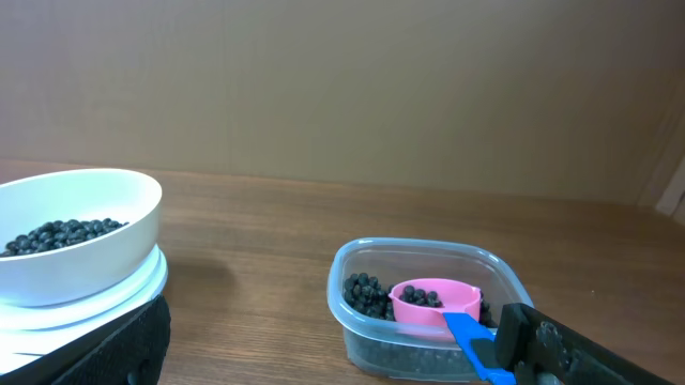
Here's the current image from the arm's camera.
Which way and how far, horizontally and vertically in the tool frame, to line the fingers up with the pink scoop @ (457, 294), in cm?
10.8 centimetres to the right, 14.7 centimetres down
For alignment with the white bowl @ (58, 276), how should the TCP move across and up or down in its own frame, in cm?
21.2 centimetres to the left, 9.5 centimetres down
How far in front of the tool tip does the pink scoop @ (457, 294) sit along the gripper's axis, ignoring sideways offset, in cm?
17.9 centimetres
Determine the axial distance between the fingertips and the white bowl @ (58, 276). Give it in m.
0.136 metres
